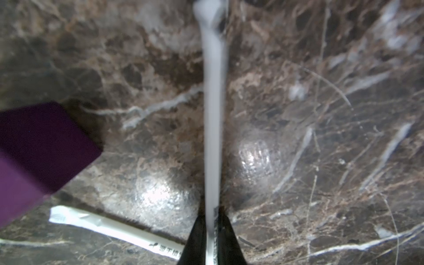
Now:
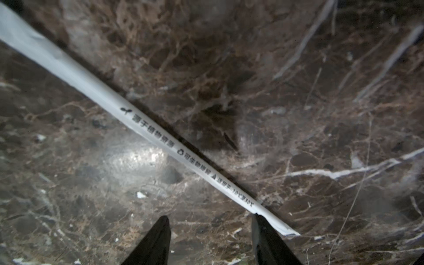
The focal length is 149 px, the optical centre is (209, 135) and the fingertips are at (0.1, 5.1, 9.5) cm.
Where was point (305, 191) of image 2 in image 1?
[334, 264]
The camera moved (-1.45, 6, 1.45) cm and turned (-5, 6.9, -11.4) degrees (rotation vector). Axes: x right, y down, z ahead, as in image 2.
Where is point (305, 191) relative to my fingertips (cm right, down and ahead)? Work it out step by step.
Same point in image 1: (334, 264)
Lens distortion: small
Without the rotation = (334, 264) rotated by (5, -6.9, 11.4) degrees = (277, 252)
Parallax in y = 252 − 191 = 61 px
Pixels from centre = 252 − 135 = 117 px
Depth = (focal length × move down − pixels from centre × move ahead) / parallax = (149 × 6 − 117 × 1.45) / 61 = (894 − 169.65) / 61 = 724.35 / 61 = 11.9 cm
Right of the camera ≈ 7.6 cm
Down from the camera ≈ 4.1 cm
Offset = (right, down, depth) − fingertips = (7.6, 4.1, 11.9) − (0.1, 5.1, 9.5) = (7.5, -1.0, 2.4) cm
Between the fingers? no
